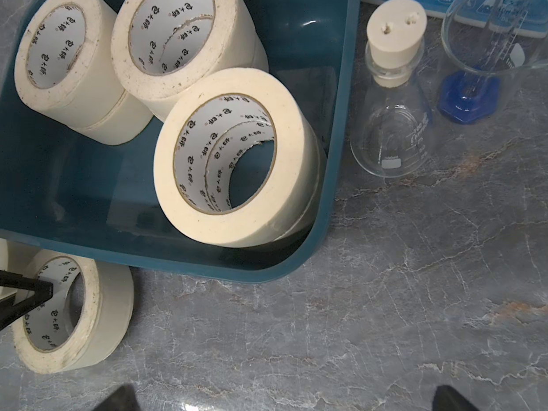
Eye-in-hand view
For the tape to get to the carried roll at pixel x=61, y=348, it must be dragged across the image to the left.
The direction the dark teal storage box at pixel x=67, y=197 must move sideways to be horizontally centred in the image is right.
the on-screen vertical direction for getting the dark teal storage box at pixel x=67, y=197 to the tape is up
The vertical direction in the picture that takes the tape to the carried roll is down.
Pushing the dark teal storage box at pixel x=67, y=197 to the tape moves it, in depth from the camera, closer
